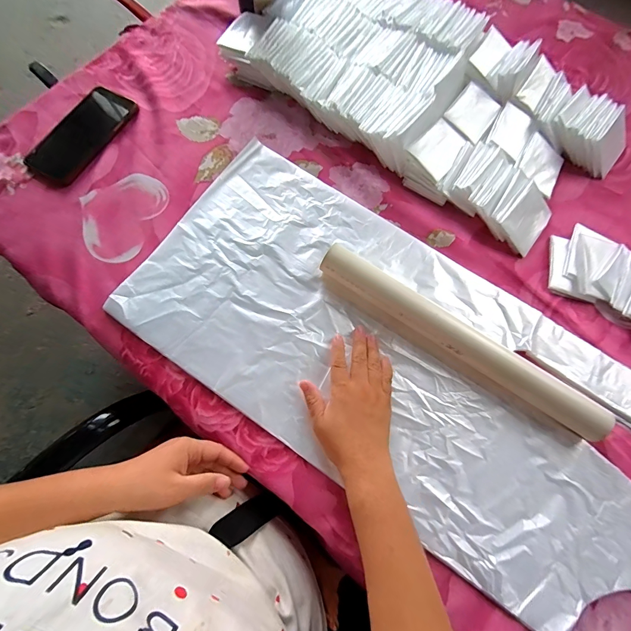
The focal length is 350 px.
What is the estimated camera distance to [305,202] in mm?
471

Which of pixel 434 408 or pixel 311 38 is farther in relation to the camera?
pixel 311 38

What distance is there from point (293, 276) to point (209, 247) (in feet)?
0.38

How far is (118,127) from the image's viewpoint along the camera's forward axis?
48.7 cm

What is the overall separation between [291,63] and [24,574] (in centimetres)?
60.1

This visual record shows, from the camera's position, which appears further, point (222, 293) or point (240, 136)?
point (240, 136)

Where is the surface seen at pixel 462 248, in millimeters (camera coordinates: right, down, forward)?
(194, -89, 459)

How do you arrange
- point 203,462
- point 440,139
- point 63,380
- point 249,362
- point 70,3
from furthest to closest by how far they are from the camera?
point 70,3
point 63,380
point 440,139
point 249,362
point 203,462

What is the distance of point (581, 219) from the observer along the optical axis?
1.568 ft

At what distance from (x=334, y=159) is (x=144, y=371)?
1.234 ft

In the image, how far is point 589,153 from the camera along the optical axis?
0.48 metres

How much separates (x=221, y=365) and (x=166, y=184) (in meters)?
0.26

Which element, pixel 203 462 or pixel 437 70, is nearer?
pixel 203 462

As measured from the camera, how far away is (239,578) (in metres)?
0.30

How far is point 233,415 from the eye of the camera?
0.39 m

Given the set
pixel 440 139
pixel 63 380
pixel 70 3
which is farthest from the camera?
pixel 70 3

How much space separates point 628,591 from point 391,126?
22.71 inches

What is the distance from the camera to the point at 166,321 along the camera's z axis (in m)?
0.42

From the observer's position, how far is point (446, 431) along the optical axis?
390 millimetres

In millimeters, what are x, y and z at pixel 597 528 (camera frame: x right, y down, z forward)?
(297, 224, 365)

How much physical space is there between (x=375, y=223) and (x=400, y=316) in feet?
0.45

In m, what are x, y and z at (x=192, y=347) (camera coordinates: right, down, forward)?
(-0.145, 0.038, 0.410)

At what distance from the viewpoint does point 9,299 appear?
1.01 m
